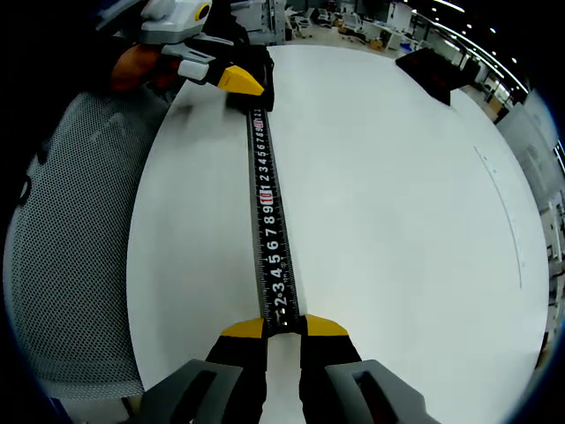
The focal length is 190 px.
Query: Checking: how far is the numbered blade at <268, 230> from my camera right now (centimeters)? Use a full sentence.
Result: The numbered blade at <268, 230> is at a depth of 13.0 centimeters.
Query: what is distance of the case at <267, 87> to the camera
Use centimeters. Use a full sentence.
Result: The depth of the case at <267, 87> is 18.0 centimeters.
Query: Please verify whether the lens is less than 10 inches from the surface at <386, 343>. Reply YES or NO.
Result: YES
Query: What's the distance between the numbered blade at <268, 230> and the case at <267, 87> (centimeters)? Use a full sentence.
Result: Going straight from the numbered blade at <268, 230> to the case at <267, 87> covers 17.7 centimeters.
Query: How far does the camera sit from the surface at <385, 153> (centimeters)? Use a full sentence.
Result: The surface at <385, 153> lies at roughly 18.0 centimeters from the camera.
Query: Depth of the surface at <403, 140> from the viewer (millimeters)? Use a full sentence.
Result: The camera is separated from the surface at <403, 140> by 189 millimeters.
